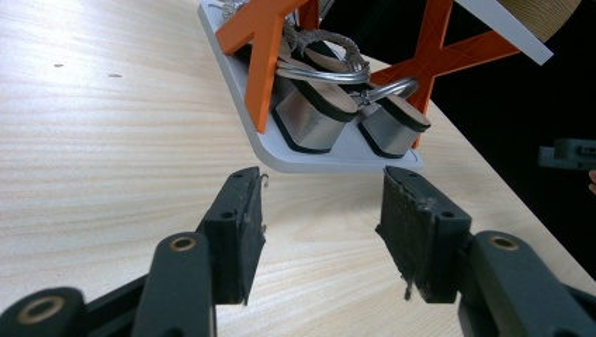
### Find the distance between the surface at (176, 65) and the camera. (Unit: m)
0.271 meters

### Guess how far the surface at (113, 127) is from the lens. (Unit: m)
0.193 meters

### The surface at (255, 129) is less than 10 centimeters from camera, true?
no

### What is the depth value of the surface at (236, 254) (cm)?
7.2 centimeters

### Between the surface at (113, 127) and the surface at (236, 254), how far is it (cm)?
16.6 centimeters

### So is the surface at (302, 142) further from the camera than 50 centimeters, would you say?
no

